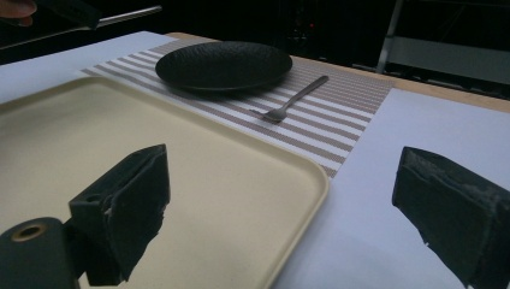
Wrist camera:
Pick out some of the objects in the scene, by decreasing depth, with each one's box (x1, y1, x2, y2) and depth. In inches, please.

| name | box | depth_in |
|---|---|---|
| black plate | [155, 41, 292, 92] | 16.9 |
| metal fork | [250, 76, 328, 123] | 12.5 |
| striped placemat | [81, 40, 392, 178] | 11.8 |
| beige tray | [0, 78, 328, 289] | 8.1 |

